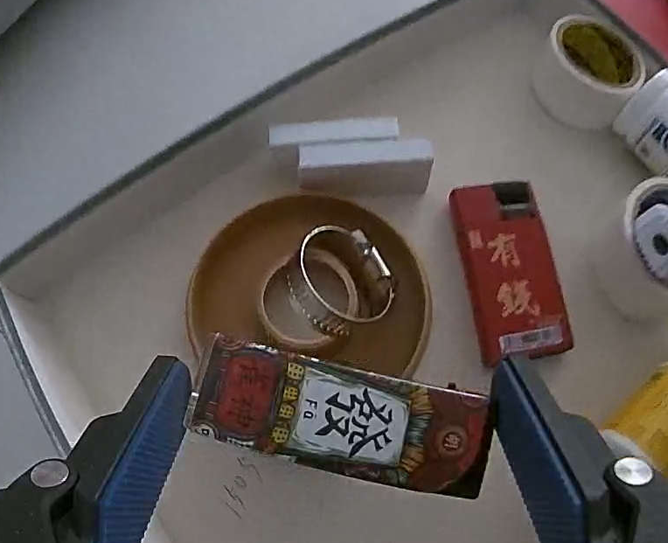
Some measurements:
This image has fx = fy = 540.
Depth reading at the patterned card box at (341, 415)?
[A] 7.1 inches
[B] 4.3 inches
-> [B]
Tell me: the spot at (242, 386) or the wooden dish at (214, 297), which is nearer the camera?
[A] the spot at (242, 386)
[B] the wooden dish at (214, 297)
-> [A]
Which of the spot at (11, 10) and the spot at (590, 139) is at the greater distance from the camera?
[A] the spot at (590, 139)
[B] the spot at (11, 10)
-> [B]
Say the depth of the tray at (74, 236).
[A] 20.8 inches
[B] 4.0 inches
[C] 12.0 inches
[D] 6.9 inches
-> [D]
